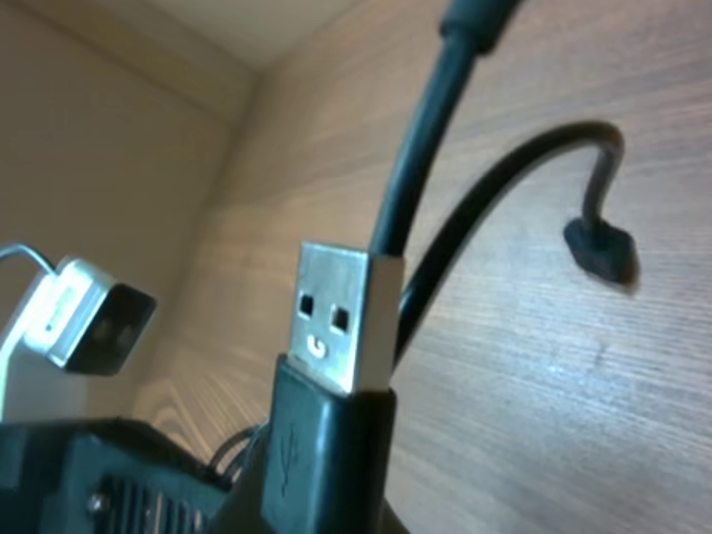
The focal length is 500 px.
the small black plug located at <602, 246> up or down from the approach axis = down
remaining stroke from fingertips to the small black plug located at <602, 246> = 16.2 cm
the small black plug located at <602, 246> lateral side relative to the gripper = right
